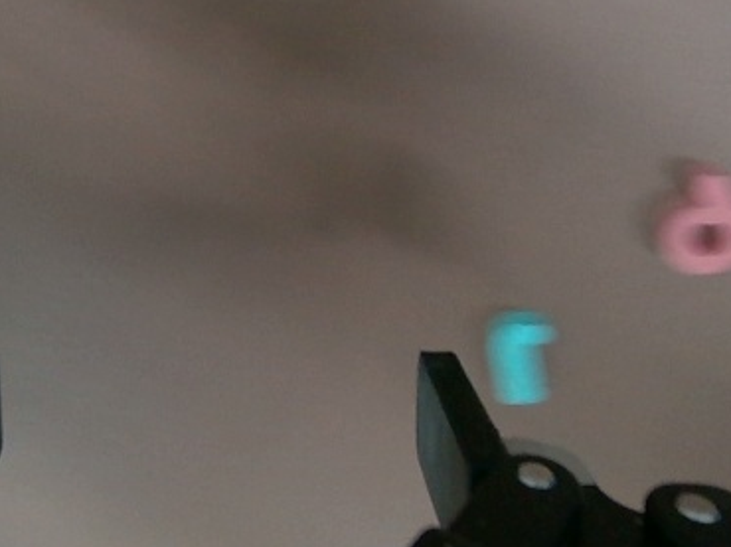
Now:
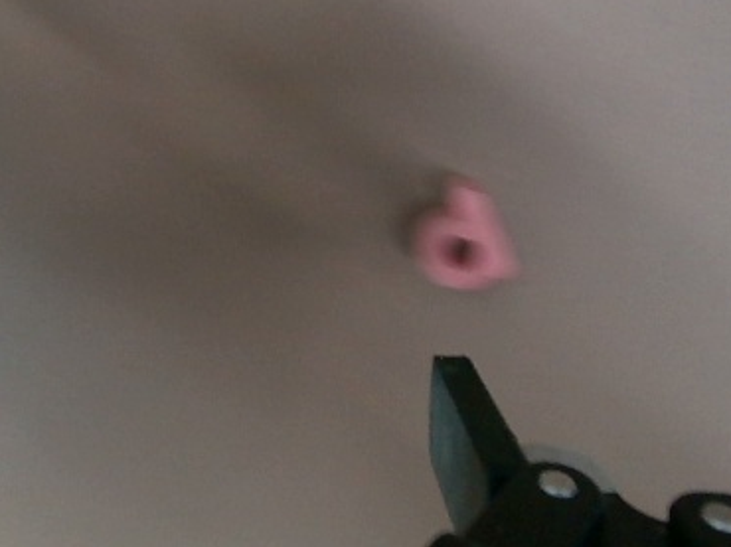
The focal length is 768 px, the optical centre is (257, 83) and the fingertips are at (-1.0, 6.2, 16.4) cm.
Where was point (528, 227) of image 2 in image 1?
out of view
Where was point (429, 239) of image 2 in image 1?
[672, 230]
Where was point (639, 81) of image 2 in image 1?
out of view
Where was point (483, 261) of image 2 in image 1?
out of view
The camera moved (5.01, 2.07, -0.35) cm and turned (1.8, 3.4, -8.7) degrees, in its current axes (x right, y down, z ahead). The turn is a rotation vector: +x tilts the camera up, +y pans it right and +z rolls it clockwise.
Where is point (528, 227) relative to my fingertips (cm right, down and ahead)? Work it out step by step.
In image 1: out of view, so can't triangulate
Depth by eye ≈ 24.1 cm
Right of the camera = (x - centre x) · depth / focal length = (528 - 257) · 24.1 / 768 = 8.5 cm
Down from the camera = (y - centre y) · depth / focal length = (227 - 83) · 24.1 / 768 = 4.5 cm
Offset = (right, down, depth) - fingertips = (8.5, 4.5, 24.1) - (-1.0, 6.2, 16.4) = (9.5, -1.7, 7.7) cm
If I closed now, would that point be between the fingertips? no
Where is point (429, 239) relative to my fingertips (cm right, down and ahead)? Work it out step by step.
In image 1: (672, 230)
Lens distortion: small
Without the rotation = (672, 230) rotated by (-1.8, -3.4, 8.7) degrees = (590, 307)
Disparity in x = 590 - 429 = 161 px
Pixels from centre = 590 - 257 = 333 px
Depth = (focal length · move right - pixels from centre · move ahead) / disparity = (768 · 5.01 - 333 · (-0.35)) / 161 = (3847.68 - (-116.55)) / 161 = 3964.23 / 161 = 24.6 cm
Right of the camera = (x - centre x) · depth / focal length = (429 - 257) · 24.6 / 768 = 5.5 cm
Down from the camera = (y - centre y) · depth / focal length = (239 - 83) · 24.6 / 768 = 5.0 cm
Offset = (right, down, depth) - fingertips = (5.5, 5.0, 24.6) - (-1.0, 6.2, 16.4) = (6.5, -1.2, 8.2) cm
If I closed now, would that point be between the fingertips? no
